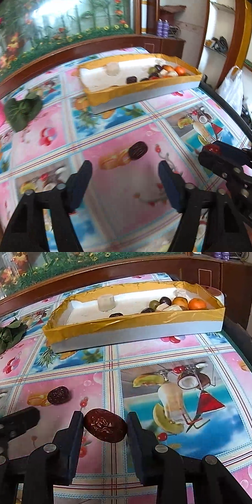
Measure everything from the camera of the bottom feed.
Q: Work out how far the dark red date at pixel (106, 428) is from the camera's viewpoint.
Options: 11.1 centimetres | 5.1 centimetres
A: 11.1 centimetres
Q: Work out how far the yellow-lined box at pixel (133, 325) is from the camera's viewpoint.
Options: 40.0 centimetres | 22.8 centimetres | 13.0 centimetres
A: 22.8 centimetres
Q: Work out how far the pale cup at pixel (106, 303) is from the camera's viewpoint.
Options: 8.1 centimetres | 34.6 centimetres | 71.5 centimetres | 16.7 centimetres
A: 34.6 centimetres
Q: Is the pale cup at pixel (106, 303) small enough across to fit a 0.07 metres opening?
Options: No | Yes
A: Yes
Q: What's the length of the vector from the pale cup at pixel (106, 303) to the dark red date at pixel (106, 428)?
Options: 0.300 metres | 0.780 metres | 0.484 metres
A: 0.300 metres
